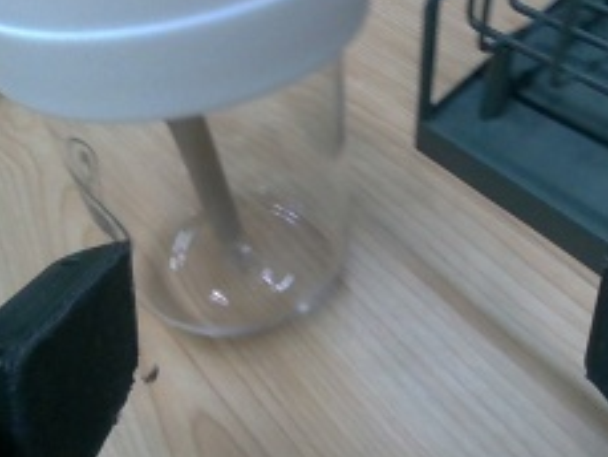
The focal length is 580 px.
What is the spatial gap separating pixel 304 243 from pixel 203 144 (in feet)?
0.158

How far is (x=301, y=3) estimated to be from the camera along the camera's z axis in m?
0.099

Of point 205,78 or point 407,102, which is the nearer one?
point 205,78

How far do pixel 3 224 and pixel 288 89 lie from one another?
0.514 feet

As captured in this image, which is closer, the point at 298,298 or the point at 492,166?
the point at 298,298

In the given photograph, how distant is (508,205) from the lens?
19.5 cm

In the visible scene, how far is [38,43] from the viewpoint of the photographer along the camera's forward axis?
9.7 cm

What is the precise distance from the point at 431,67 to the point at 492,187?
46 millimetres

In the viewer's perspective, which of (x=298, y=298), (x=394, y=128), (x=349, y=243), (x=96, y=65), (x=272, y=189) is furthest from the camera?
(x=394, y=128)

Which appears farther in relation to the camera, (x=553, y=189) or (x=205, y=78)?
(x=553, y=189)

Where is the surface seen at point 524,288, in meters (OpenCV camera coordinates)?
(0.067, 0.018, 0.175)

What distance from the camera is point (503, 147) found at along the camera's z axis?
7.79 inches

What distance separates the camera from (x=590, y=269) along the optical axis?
0.177 meters

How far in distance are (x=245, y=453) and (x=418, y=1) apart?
0.843 ft

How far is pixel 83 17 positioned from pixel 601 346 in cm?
9.8

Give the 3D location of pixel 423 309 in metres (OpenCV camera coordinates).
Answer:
(0.036, 0.024, 0.173)

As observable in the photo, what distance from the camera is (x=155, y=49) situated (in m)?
0.094

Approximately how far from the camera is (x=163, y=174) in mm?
124

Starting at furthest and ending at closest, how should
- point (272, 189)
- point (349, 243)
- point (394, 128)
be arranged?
point (394, 128) → point (349, 243) → point (272, 189)

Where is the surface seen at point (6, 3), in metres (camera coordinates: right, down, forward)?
(-0.050, -0.037, 0.097)

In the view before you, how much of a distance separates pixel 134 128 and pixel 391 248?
0.103 m

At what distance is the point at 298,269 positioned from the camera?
0.160 m

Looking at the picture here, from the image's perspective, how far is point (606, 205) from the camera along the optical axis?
174 millimetres
